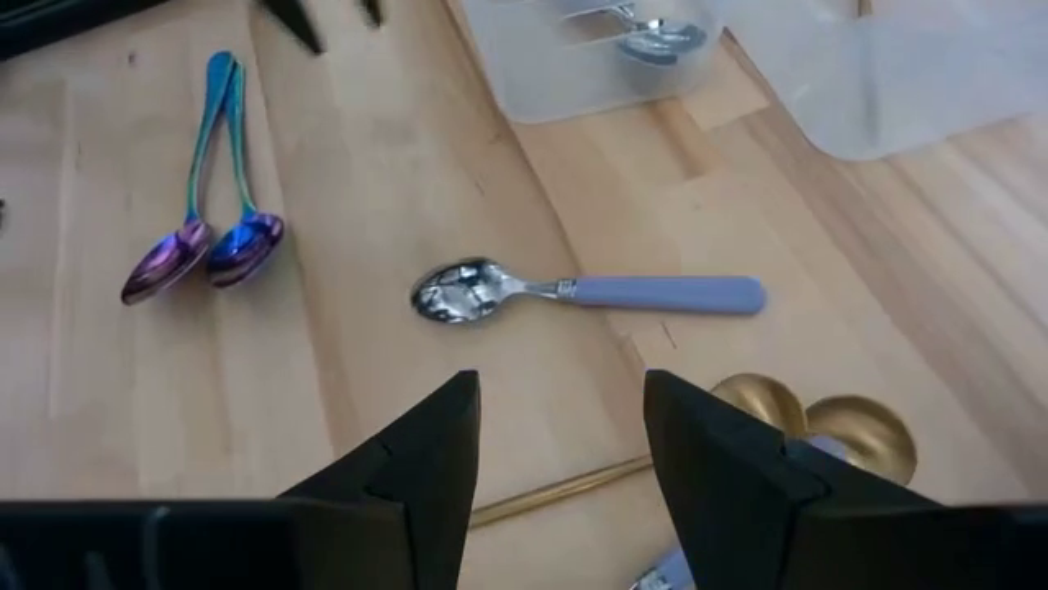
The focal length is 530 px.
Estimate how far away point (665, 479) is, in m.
0.095
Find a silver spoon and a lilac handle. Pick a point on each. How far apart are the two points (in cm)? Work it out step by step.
Silver spoon: at (464, 289), depth ≈ 26.2 cm
Lilac handle: at (675, 294), depth ≈ 24.5 cm
Offset across the image ≈ 10.0 cm
Depth offset = 26.2 − 24.5 = 1.7 cm
Total distance = √(offset across the image² + depth offset²) = √(10.0² + 1.7²) = 10.1 cm
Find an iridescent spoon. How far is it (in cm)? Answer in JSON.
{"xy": [246, 246], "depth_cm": 27.1}
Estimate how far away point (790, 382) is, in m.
0.227
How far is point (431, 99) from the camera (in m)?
0.331
